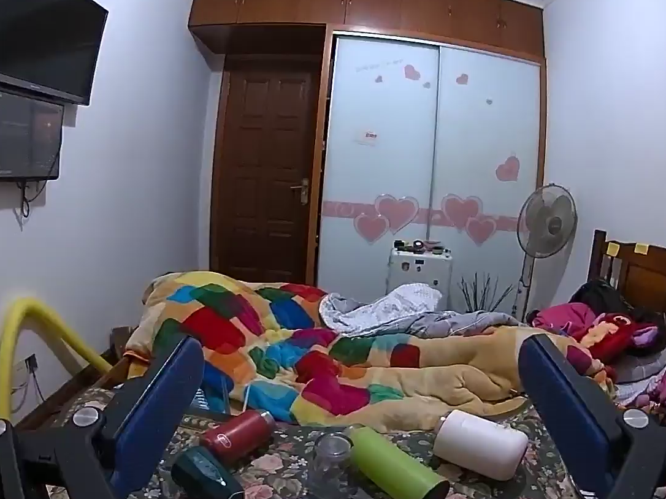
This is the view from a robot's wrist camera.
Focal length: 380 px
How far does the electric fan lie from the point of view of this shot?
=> The camera is 1923 mm from the electric fan.
